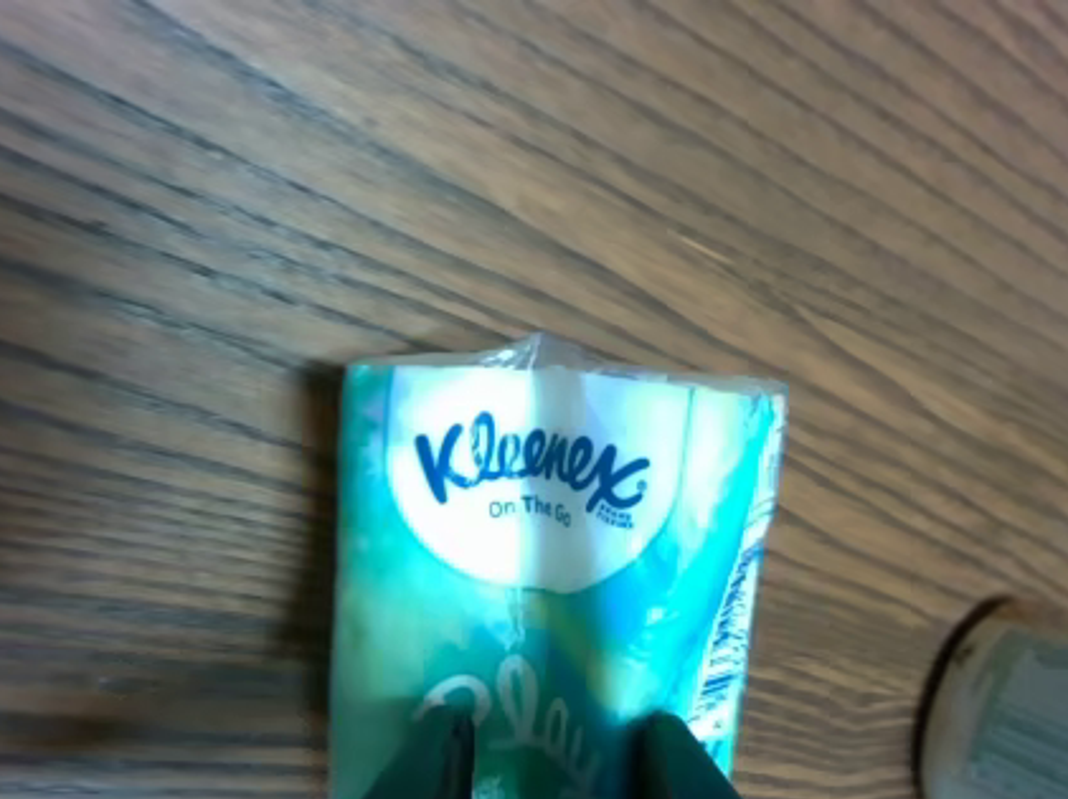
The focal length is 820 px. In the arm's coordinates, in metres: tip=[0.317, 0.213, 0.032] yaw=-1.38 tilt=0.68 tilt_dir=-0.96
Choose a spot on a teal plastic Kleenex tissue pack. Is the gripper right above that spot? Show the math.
Teal plastic Kleenex tissue pack: at (561, 478)
Where the gripper would land: (577, 754)
Offset right in the image ≈ 0.000 m
Offset up in the image ≈ 0.032 m
Image right, in the arm's axes = (cos(yaw), sin(yaw)) = (cos(-1.38), sin(-1.38)) = (0.190, -0.982)
Image up, in the arm's axes = (-sin(yaw), cos(yaw)) = (0.982, 0.190)
Move = offset right · image right + offset up · image up = 0.000 · (0.190, -0.982) + 0.032 · (0.982, 0.190) = (0.031, 0.006) m
New position = tip + move = (0.317, 0.213) + (0.031, 0.006) = (0.348, 0.219) m
Length of the move = √(0.031² + 0.006²) = 0.032 m
Lined up (within 0.02 m)? 0.032 ≥ 0.02, so no
